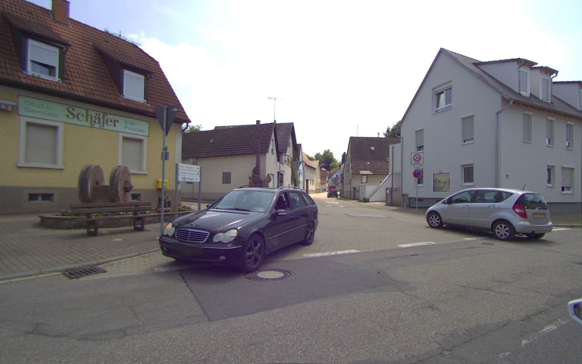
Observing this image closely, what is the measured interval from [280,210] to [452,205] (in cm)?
779

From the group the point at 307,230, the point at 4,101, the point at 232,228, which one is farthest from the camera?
the point at 4,101

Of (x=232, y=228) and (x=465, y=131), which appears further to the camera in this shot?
(x=465, y=131)

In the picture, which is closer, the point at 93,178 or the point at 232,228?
the point at 232,228

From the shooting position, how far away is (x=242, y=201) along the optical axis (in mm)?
7475

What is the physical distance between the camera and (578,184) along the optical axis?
21.9 m

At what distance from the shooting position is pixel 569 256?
6.60 m

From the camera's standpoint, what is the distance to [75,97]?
1254 centimetres

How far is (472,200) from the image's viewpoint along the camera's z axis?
33.6 ft

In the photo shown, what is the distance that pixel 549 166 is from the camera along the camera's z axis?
65.9 ft

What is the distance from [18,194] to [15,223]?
3.54 m

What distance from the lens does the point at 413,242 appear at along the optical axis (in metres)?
8.03

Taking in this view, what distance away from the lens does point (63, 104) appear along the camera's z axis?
40.4 feet

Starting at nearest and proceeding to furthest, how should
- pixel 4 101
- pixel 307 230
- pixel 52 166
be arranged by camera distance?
1. pixel 307 230
2. pixel 4 101
3. pixel 52 166

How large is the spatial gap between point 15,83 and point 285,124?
117ft

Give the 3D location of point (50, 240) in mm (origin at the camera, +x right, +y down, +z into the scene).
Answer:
(-5378, 1190, 6611)

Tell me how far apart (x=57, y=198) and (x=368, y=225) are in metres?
12.4

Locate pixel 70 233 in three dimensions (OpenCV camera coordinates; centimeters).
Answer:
(-557, 119, 747)

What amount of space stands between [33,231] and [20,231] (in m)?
0.31

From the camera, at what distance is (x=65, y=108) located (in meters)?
12.4

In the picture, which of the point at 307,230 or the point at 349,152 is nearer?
the point at 307,230

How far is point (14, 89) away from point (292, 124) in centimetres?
3701

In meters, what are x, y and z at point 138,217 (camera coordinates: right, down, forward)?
(-4.33, 0.90, 8.39)
